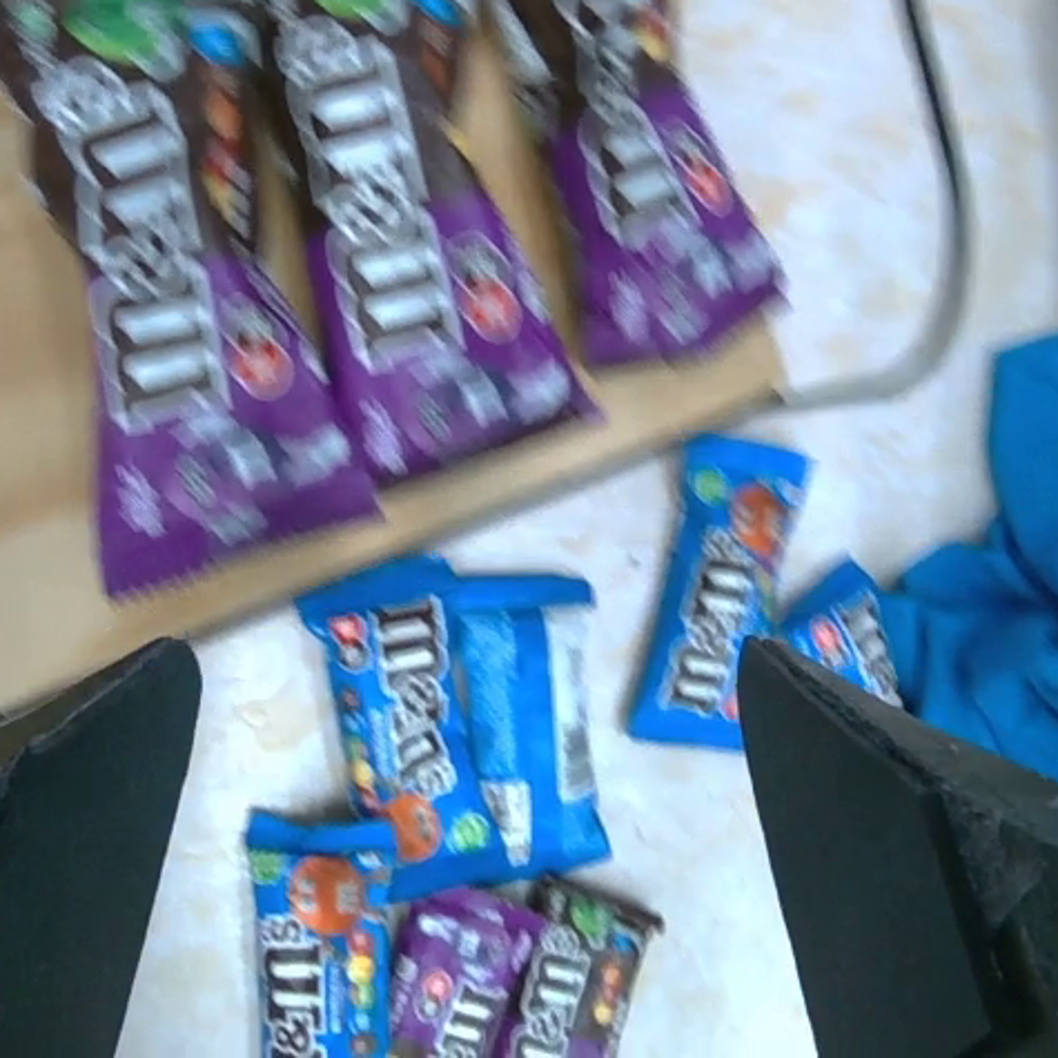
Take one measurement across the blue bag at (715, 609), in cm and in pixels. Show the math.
Real size ≈ 13.7 cm
Edge pixels: (689, 741), (749, 444)
Size in pixels = √((749 − 689)² + (741 − 444)²) = 303 px
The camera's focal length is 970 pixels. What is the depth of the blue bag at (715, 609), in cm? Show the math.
Distance from the camera = focal length × real size / size in pixels = 970 × 13.7 / 303 = 43.9 cm
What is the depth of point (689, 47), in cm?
44.1
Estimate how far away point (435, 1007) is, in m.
0.395
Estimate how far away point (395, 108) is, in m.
0.205
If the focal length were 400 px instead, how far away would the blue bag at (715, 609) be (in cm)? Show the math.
Distance from the camera = focal length × real size / size in pixels = 400 × 13.7 / 303 = 18.1 cm
